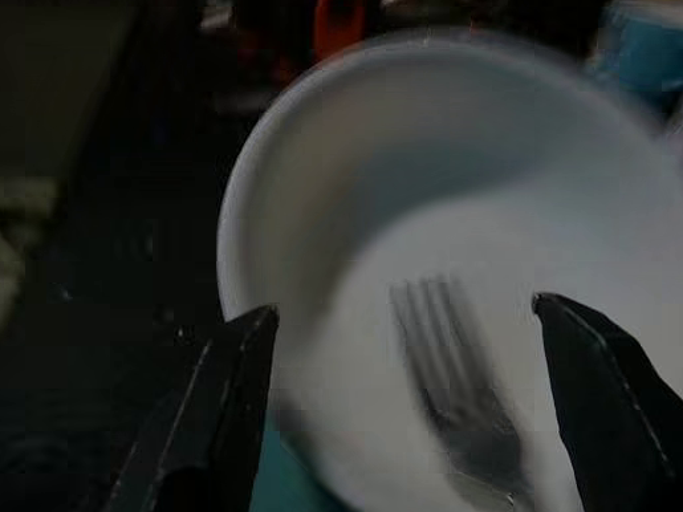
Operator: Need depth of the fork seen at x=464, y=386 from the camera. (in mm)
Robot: Approximately 152 millimeters
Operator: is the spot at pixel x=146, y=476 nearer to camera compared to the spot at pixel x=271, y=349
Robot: Yes
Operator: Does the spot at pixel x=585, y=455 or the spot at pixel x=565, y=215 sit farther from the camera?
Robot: The spot at pixel x=565, y=215
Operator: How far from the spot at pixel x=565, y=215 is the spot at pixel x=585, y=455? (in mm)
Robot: Approximately 113 millimeters
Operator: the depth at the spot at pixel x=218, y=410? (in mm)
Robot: Approximately 74 millimeters
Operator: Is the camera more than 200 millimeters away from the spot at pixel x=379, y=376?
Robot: No
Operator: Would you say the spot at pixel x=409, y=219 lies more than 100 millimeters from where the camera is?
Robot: Yes
